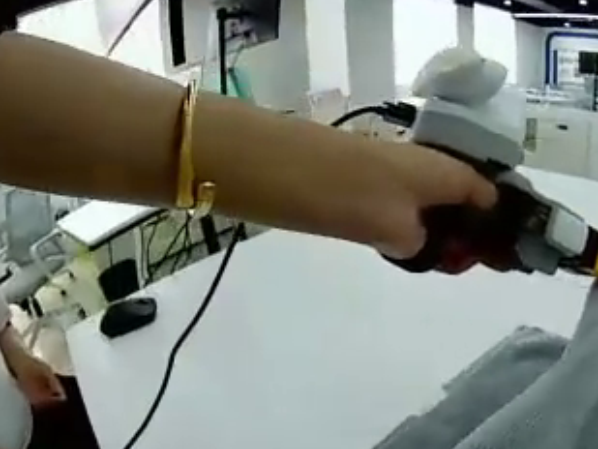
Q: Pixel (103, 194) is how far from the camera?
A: 7.7 inches.
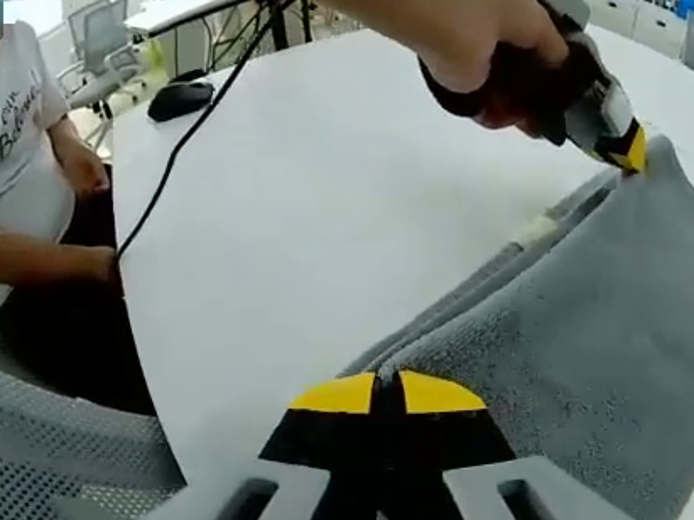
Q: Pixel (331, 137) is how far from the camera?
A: 13.1 inches.
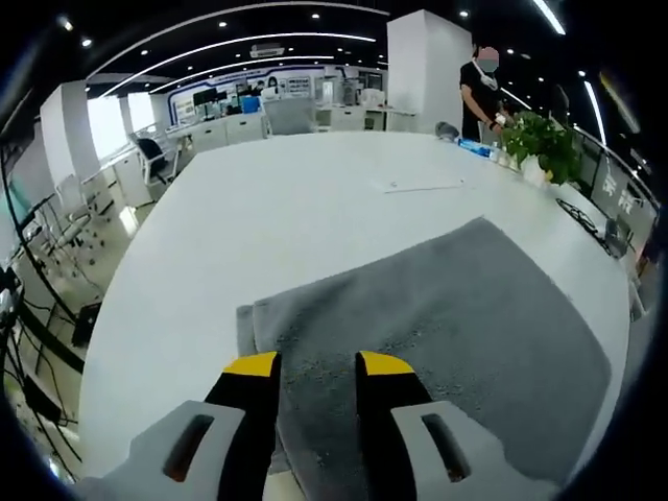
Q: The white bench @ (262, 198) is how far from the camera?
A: 13.4 inches.
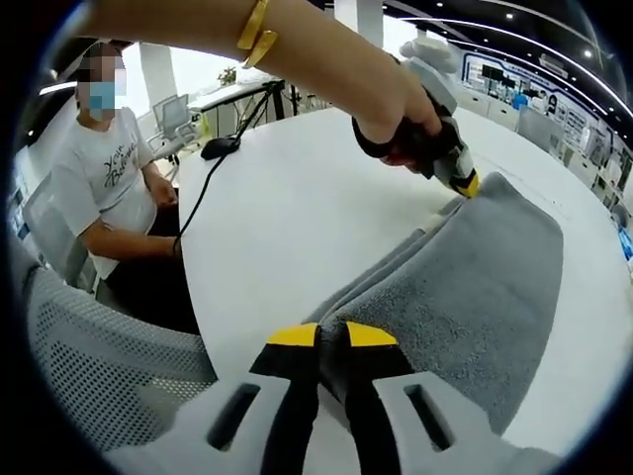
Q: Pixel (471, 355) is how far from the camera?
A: 4.3 inches.
